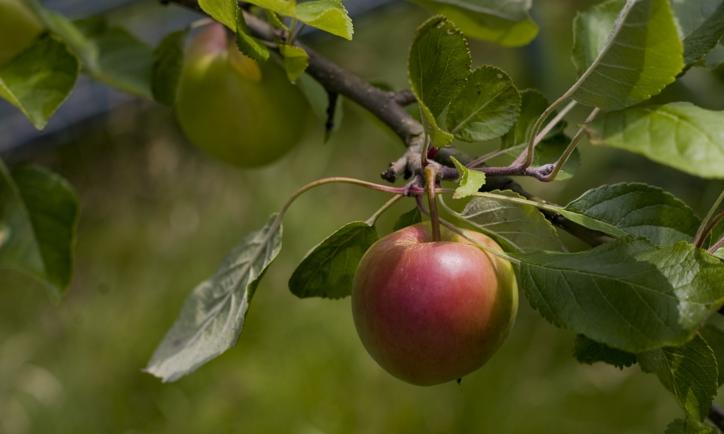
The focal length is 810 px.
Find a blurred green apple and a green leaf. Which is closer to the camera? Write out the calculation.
Blurred green apple: pixel (237, 103), depth ≈ 39.8 cm
Green leaf: pixel (216, 306), depth ≈ 33.7 cm
Comparison: 33.7 < 39.8
Closer: green leaf
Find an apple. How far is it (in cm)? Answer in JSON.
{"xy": [433, 303], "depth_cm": 26.8}
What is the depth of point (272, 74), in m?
0.404
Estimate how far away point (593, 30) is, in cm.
31.1
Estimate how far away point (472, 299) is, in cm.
26.8
